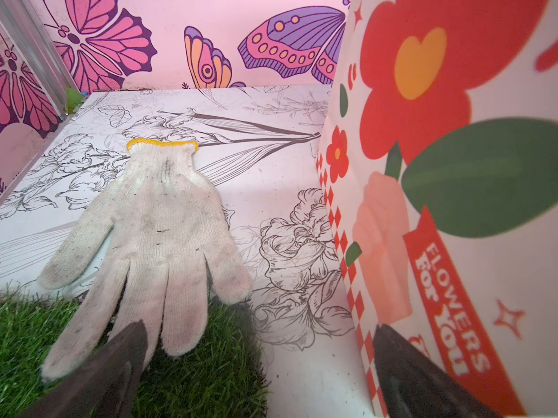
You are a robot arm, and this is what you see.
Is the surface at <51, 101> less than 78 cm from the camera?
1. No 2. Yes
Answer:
2.
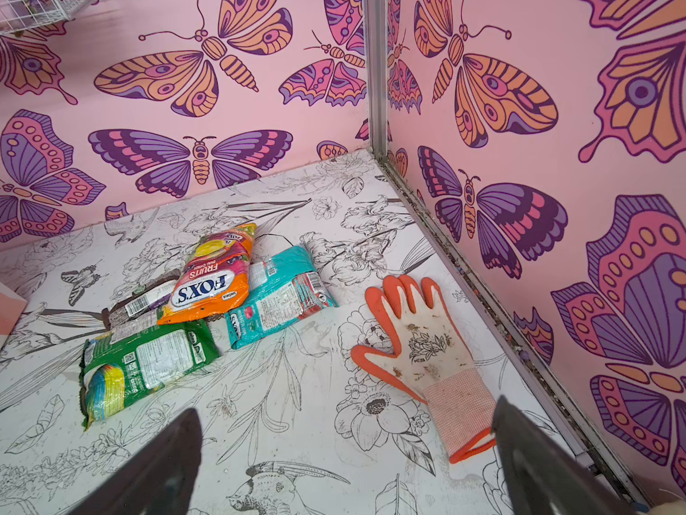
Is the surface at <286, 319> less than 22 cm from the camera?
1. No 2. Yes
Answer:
1.
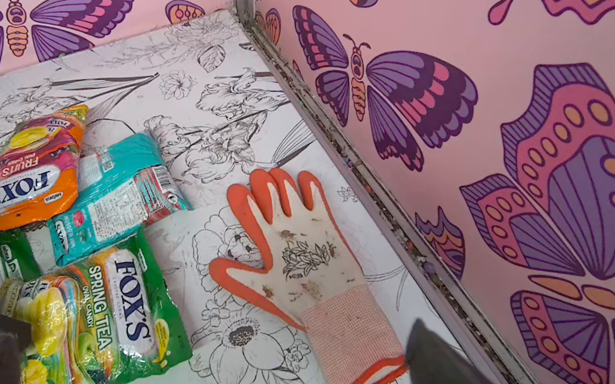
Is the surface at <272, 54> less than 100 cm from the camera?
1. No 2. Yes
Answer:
2.
